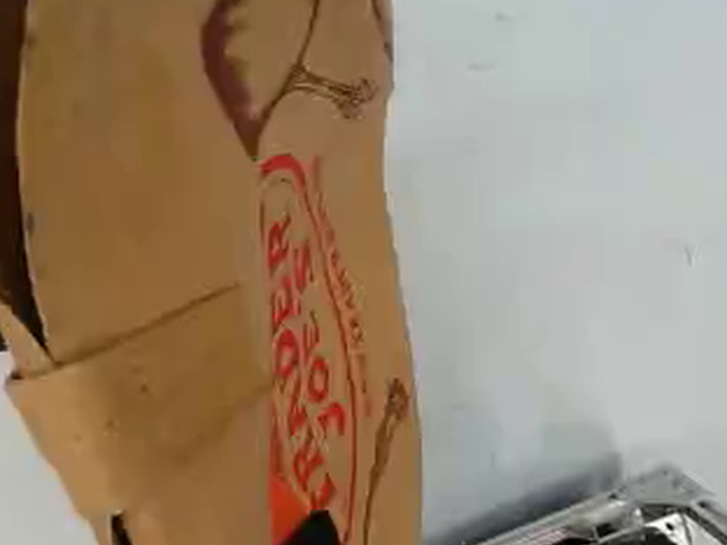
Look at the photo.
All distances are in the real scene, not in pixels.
Between the spot at pixel (x=432, y=397) and the spot at pixel (x=492, y=117), the distance is 26.4 centimetres.
The Euclidean distance from the spot at pixel (x=548, y=210) to the spot at pixel (x=553, y=50) measures 13.1 centimetres.
Between the spot at pixel (x=653, y=24) and the spot at pixel (x=45, y=490), the distance is 72.5 centimetres.
